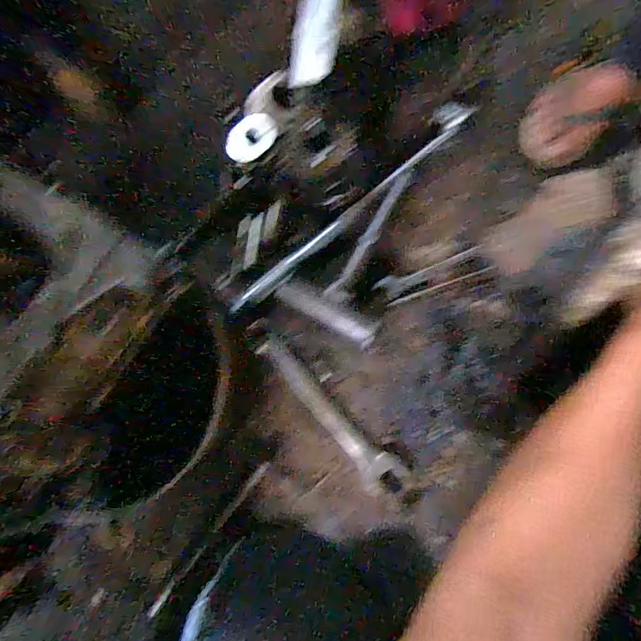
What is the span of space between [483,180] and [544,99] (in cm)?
16.6

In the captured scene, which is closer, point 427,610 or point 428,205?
point 427,610

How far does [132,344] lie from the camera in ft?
1.300

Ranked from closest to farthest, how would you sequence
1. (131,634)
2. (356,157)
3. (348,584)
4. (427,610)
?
(427,610), (131,634), (348,584), (356,157)

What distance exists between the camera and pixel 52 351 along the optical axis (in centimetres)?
27.7

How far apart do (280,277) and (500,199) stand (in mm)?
341

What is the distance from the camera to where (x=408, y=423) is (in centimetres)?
58.9

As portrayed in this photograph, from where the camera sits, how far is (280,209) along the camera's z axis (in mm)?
607

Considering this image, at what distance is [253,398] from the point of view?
0.583 metres

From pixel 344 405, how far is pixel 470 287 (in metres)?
0.249

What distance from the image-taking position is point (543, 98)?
2.093 feet

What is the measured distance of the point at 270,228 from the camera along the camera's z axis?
612mm

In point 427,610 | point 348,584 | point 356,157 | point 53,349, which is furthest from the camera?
point 356,157

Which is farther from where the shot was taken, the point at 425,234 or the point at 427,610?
the point at 425,234

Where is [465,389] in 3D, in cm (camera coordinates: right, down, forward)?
(20.5, 9.7, 58.8)

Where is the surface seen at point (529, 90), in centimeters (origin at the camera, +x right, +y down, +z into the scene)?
(32.3, -35.5, 64.4)

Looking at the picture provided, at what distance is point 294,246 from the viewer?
61.1 centimetres

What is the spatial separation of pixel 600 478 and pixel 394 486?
1.109 ft

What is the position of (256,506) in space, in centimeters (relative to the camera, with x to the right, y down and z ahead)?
(-8.6, 24.9, 55.7)

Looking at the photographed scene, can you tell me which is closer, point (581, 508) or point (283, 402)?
point (581, 508)

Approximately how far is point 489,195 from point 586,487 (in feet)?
1.506

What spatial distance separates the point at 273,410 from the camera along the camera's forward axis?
59.0cm

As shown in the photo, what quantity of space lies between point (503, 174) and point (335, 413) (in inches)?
16.91
